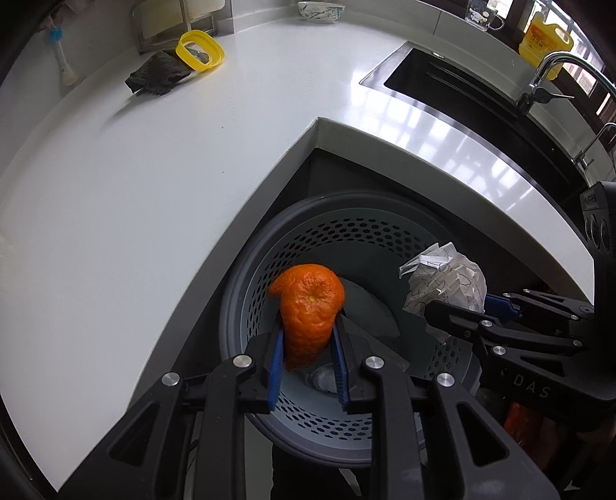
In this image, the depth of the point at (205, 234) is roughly 127 mm.
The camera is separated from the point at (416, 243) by 257 mm.
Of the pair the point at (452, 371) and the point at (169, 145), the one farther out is the point at (452, 371).
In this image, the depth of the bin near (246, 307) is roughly 204 mm.
